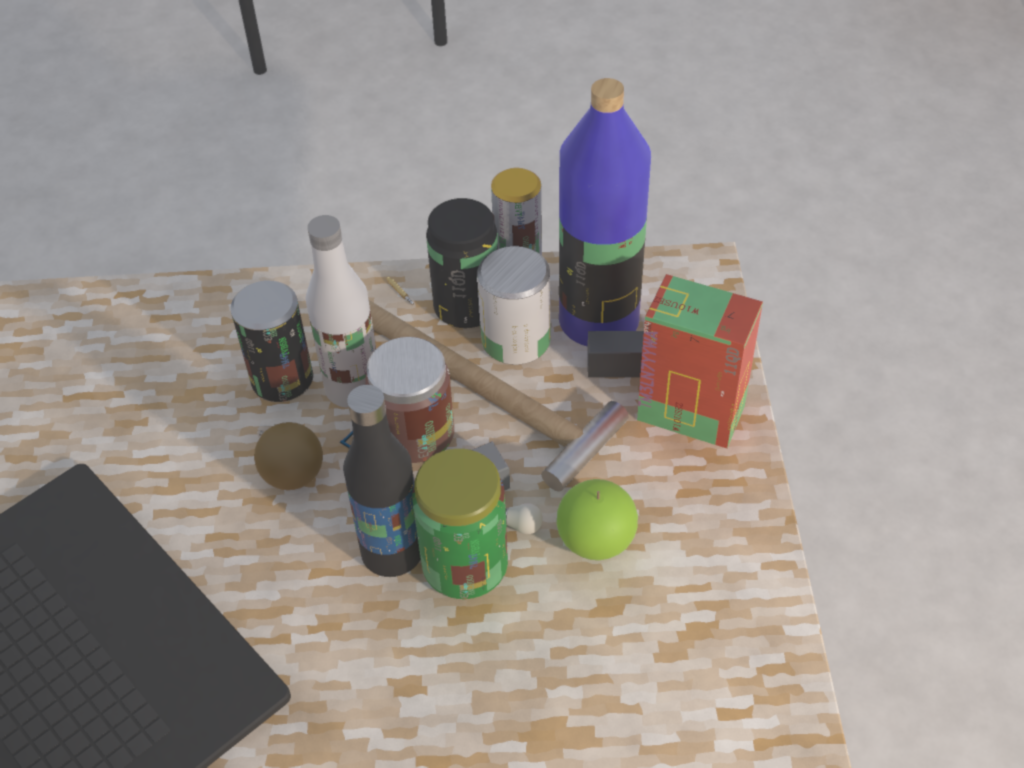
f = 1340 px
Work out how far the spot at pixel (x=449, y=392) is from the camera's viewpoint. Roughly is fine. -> 1.3 m.
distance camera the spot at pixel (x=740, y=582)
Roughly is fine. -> 1.2 m.
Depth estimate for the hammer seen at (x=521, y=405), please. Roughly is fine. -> 1.4 m.
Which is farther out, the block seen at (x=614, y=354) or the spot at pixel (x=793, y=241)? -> The spot at pixel (x=793, y=241).
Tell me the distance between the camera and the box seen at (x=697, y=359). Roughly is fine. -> 1.3 m.
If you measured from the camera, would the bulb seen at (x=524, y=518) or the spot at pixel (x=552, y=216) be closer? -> The bulb seen at (x=524, y=518).
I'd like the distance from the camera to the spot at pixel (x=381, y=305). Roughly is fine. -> 1.5 m.
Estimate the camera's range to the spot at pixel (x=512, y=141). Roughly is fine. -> 2.6 m.
